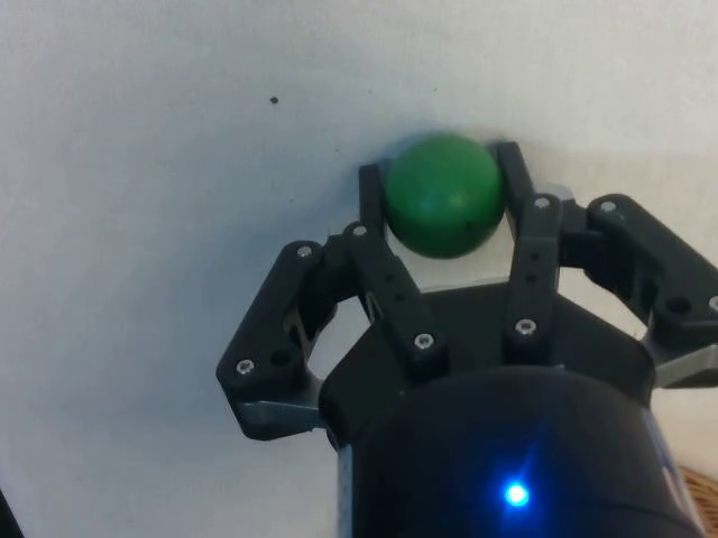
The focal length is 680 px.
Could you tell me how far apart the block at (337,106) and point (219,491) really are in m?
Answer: not found
What distance separates point (54,434) from point (154,453) in m?
Answer: 0.053
Point (9,413) or point (284,100), which one's closer?
Answer: point (284,100)
